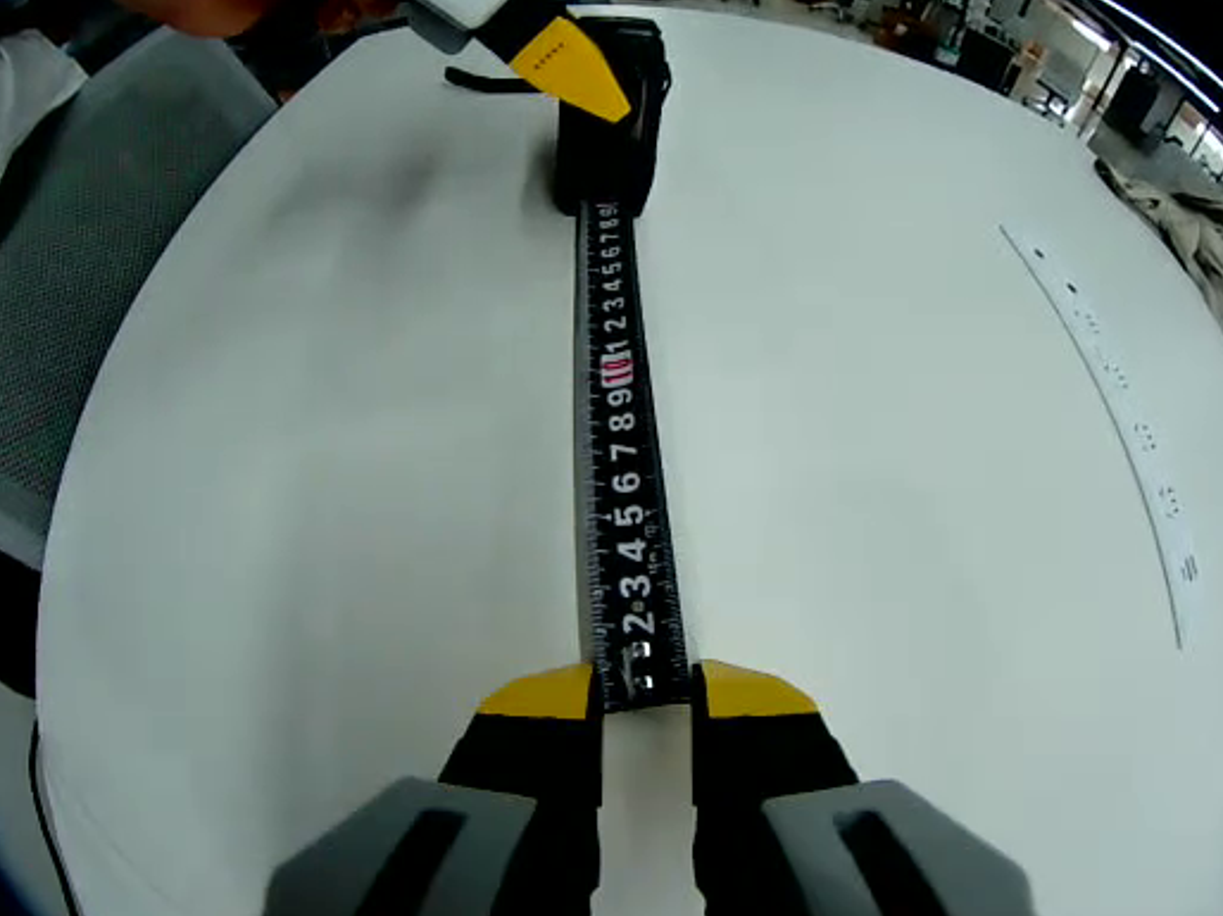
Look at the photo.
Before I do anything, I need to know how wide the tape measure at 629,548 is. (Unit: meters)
0.023 meters

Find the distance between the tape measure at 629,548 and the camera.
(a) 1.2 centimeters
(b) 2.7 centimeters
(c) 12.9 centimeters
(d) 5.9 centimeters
c

